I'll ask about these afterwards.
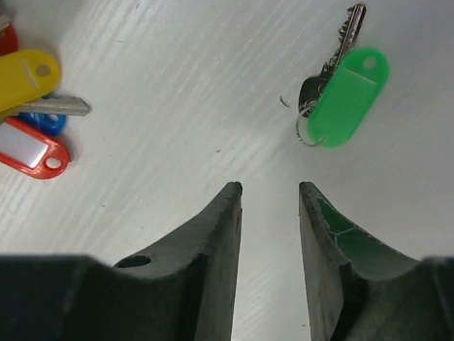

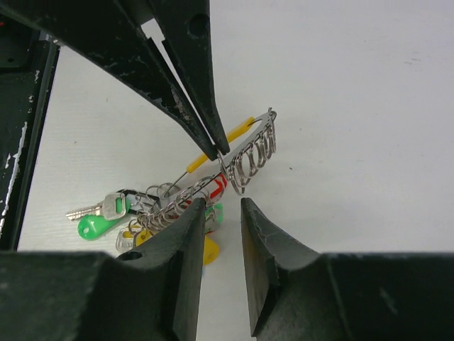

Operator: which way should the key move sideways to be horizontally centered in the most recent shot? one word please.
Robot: Right.
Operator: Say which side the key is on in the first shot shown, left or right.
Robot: Right.
